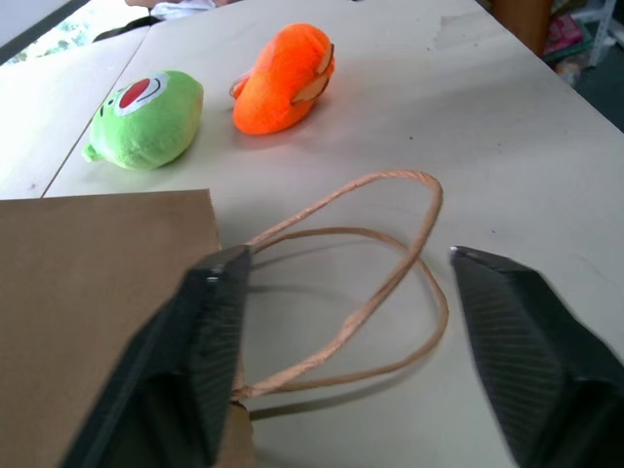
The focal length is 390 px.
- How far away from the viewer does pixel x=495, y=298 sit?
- ~0.079 meters
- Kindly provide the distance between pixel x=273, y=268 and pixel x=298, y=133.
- ~0.126 meters
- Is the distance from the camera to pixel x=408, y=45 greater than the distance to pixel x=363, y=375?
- yes
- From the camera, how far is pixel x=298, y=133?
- ~0.281 meters
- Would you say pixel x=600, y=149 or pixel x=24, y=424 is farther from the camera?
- pixel x=600, y=149
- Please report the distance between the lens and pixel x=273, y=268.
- ~0.196 meters
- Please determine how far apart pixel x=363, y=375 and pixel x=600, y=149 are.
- ~0.182 meters
